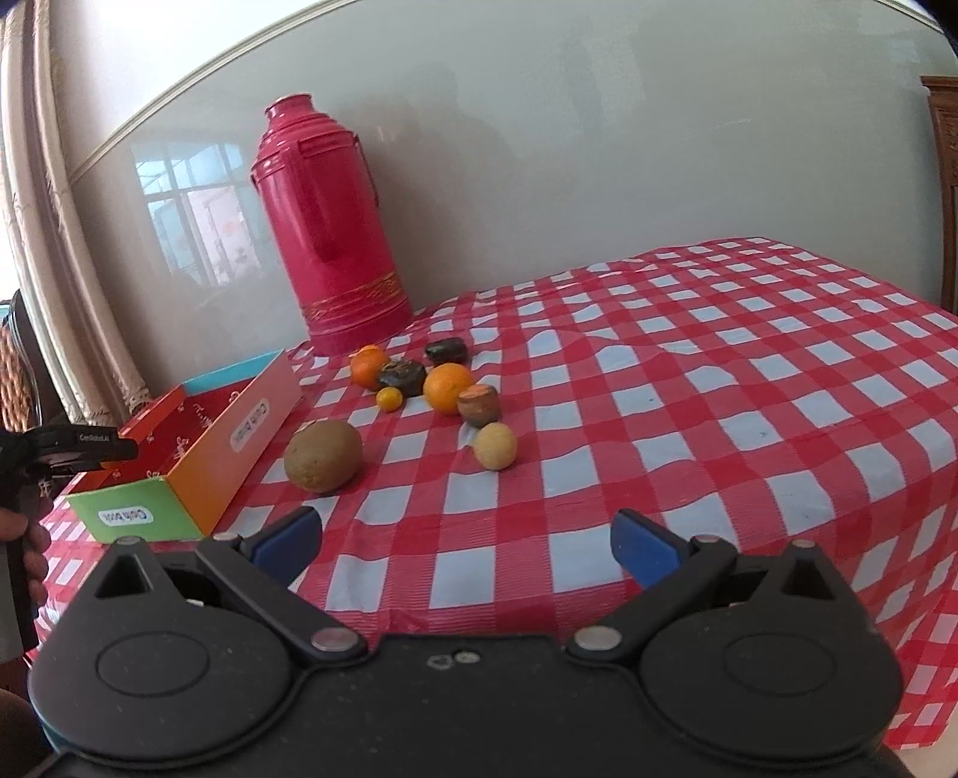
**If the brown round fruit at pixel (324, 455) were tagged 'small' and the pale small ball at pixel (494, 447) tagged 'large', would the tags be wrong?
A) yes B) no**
A

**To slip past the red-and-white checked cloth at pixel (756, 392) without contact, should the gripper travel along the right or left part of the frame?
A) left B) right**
A

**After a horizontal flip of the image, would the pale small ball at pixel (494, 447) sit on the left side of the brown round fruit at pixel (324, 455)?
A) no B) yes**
B

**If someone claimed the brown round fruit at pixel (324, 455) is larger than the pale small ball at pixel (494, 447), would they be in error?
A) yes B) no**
B

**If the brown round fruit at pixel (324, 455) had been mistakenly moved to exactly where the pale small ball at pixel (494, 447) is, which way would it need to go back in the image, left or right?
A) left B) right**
A

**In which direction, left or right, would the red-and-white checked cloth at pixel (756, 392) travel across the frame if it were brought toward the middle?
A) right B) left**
B

